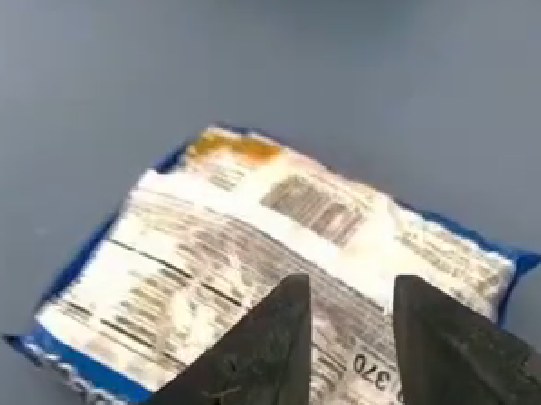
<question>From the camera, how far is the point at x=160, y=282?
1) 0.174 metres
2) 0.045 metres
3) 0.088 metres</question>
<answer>1</answer>
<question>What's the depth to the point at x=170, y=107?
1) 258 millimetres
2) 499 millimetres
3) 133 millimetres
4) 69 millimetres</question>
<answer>1</answer>
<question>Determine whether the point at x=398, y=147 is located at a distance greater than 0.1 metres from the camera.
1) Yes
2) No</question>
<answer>1</answer>
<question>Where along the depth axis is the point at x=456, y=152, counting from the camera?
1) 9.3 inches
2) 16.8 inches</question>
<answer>1</answer>
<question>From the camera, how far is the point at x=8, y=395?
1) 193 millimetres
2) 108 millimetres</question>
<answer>1</answer>
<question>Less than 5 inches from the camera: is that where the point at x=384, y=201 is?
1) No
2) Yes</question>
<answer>1</answer>
